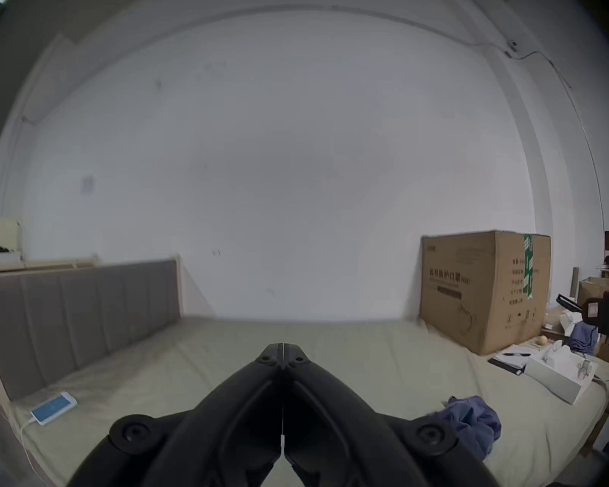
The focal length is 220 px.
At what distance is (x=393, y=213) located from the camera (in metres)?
1.23

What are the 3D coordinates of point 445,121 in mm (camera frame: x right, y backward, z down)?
(1070, -1232, -913)

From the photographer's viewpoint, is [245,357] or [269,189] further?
[269,189]

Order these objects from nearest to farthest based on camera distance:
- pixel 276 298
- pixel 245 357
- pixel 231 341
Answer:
pixel 245 357, pixel 231 341, pixel 276 298

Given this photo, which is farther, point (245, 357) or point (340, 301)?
point (340, 301)

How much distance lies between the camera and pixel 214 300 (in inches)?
47.44

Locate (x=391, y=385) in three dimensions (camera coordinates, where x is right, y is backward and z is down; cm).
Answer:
(27.8, -53.2, 42.6)

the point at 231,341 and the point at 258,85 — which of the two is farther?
the point at 258,85

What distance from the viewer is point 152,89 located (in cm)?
123.0

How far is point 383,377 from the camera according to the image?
0.58 metres

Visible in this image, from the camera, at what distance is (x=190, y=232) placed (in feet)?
3.99

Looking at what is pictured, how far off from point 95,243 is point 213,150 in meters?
1.28

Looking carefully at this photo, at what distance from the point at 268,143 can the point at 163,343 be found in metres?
1.24

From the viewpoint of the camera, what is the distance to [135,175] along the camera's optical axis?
4.002 ft

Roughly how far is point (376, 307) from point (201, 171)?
137.5 cm

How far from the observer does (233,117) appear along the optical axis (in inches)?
48.53

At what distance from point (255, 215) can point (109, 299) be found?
2.897ft

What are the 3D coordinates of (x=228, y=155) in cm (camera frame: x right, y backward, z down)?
(-47.2, -122.8, -56.0)

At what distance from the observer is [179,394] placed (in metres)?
0.44

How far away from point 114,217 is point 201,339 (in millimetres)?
1239

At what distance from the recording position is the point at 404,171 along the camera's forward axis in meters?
1.23

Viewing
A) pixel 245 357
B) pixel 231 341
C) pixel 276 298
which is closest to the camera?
pixel 245 357

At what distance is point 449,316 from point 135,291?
4.949 feet
